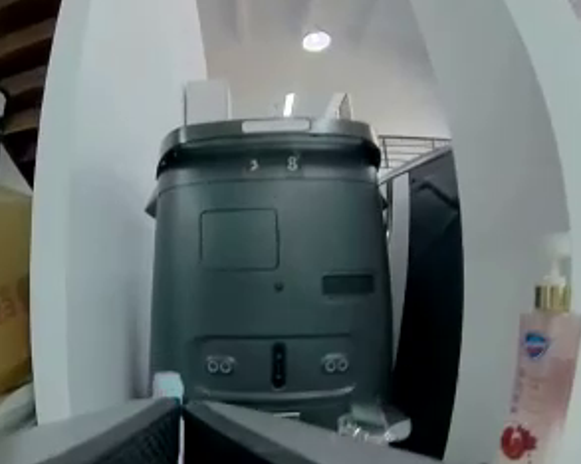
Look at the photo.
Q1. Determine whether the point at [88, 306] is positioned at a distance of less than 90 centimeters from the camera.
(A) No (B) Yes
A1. B

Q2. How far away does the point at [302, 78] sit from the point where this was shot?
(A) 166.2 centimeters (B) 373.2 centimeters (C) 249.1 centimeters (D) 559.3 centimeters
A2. D

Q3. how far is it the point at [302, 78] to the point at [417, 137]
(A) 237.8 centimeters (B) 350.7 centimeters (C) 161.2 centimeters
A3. A

